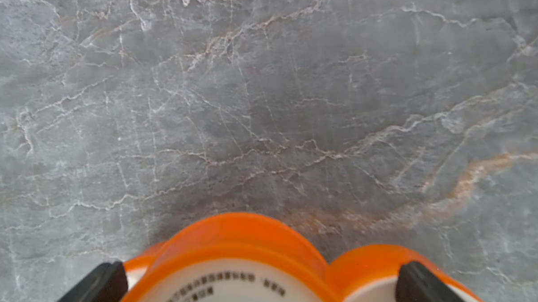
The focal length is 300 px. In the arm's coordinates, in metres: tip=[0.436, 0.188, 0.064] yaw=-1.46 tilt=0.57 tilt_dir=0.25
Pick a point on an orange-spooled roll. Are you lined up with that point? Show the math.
Orange-spooled roll: at (226, 299)
Where the gripper would land: (262, 277)
Error right in the picture ~ -0.008 m
Error up in the picture ~ 0.003 m
Picture right, in the arm's axes = (cos(yaw), sin(yaw)) = (cos(-1.46), sin(-1.46)) = (0.111, -0.994)
Picture up, in the arm's axes = (-sin(yaw), cos(yaw)) = (0.994, 0.111)
Move = error right * picture right + error up * picture up = -0.008 * (0.111, -0.994) + 0.003 * (0.994, 0.111) = (0.002, 0.008) m
Goal = tip + move = (0.436, 0.188) + (0.002, 0.008) = (0.438, 0.196) m
Length of the move = sqrt(0.002**2 + 0.008**2) = 0.008 m
Lined up (within 0.02 m)? 0.008 < 0.02, so yes
